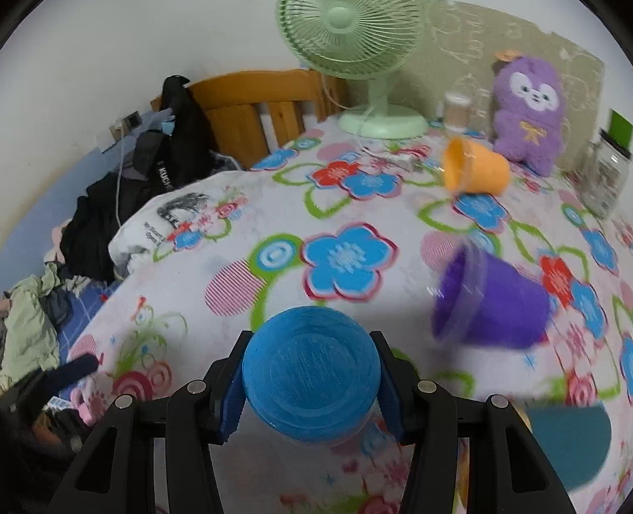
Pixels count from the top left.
The picture puts the point at 486,347 at a depth of 15 cm.
In camera coordinates, the point at 478,396 has a depth of 13 cm.
From where the picture was taken, the point at 118,372 is about 17 cm away.
Between the point at 347,345 and the point at 299,83, the one closer to the camera is the point at 347,345.
In the real scene, the point at 424,365 and the point at 486,347 are separated by 5 cm, point to point.
The range from the camera to the point at 424,365 is 15 cm.
From the viewpoint of this photo, the point at 358,381 is 9 cm away.
